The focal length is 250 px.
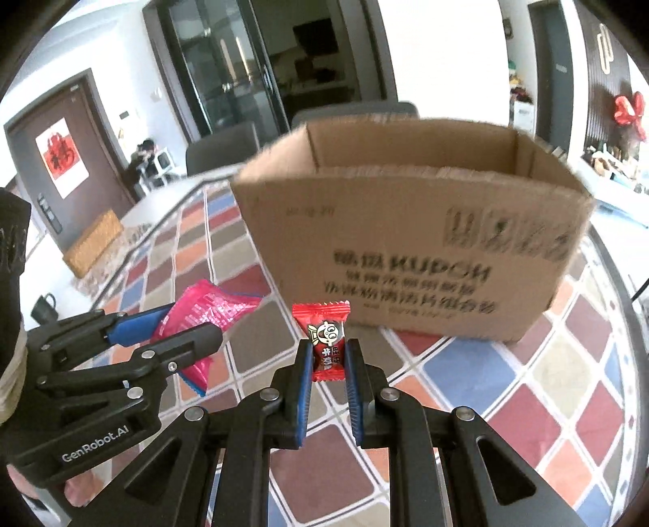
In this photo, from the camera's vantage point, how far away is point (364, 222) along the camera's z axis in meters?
0.137

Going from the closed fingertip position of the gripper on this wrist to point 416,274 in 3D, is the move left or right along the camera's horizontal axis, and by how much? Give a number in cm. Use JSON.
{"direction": "right", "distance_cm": 5.5}

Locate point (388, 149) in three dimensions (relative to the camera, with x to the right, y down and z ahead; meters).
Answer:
(0.062, -0.133, 0.227)

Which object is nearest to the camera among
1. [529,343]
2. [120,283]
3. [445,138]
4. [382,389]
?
[382,389]

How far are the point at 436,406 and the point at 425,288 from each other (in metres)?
0.096

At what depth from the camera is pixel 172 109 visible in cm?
130.4

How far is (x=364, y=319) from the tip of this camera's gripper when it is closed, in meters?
0.094

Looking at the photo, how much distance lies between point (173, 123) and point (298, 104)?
1982mm

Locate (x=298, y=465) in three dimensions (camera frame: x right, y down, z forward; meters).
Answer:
(-0.023, 0.146, 0.156)

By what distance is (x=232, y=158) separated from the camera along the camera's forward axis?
803mm

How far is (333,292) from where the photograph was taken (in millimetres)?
200

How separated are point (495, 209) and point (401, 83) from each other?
4.202 ft

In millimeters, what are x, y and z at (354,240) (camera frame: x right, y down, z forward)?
(16, -23, 150)

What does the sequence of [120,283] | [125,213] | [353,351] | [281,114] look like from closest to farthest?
1. [353,351]
2. [120,283]
3. [281,114]
4. [125,213]

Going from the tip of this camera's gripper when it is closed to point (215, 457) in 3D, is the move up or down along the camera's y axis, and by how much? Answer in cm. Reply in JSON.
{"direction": "down", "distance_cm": 1.8}

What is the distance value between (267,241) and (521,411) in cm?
24.7

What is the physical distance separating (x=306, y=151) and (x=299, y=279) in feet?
0.475

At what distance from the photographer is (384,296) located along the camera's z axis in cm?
18.2

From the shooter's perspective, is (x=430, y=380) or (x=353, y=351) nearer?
(x=353, y=351)

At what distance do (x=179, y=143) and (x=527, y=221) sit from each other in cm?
223.5

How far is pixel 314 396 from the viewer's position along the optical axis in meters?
0.195

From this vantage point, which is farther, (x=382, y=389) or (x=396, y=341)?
(x=396, y=341)

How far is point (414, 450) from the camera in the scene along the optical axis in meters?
0.049

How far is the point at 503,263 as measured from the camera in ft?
0.393

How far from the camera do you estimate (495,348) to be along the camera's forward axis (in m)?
0.181

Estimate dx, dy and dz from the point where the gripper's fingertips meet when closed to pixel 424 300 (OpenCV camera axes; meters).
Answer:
(0.068, -0.022, 0.041)

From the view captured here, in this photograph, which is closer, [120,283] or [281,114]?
[120,283]
